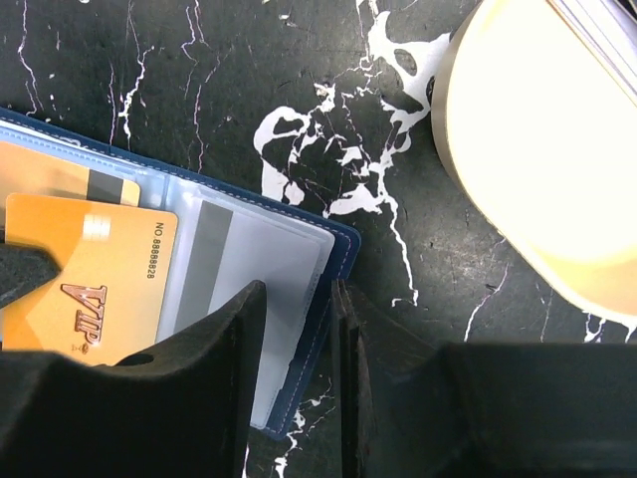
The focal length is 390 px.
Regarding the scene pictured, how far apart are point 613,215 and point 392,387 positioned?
0.123 meters

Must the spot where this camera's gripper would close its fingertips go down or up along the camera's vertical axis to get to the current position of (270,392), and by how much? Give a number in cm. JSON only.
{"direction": "down", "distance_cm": 4.9}

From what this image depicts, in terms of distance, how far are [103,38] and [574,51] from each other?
0.513ft

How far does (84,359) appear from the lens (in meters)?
0.034

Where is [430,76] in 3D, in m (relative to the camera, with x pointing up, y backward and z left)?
(0.055, -0.129, -0.037)

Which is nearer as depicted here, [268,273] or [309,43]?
[309,43]

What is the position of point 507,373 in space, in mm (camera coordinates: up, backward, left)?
(-11, -33, -16)

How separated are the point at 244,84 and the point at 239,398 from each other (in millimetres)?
104

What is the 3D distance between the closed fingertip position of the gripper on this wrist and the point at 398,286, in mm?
39

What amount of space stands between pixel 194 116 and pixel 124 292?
74 millimetres

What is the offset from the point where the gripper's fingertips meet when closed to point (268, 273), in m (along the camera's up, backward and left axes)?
(0.005, -0.004, 0.012)

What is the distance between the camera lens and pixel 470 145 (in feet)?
0.416

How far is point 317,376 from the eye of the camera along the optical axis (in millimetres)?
171

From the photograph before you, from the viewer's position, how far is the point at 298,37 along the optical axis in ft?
0.427

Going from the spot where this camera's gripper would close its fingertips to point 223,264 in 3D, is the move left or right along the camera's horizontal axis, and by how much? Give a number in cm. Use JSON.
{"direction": "left", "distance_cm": 3.0}

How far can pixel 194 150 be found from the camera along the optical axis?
147mm

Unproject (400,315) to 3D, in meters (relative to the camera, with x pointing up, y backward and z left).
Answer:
(-0.029, -0.157, -0.033)

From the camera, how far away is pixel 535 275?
0.145 meters

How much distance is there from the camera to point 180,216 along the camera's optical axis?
0.150m

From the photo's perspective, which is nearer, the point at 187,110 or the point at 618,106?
the point at 618,106

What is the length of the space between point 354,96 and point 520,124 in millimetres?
54

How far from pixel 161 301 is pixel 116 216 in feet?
0.129

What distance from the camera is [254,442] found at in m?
0.188

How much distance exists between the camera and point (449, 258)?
147 millimetres
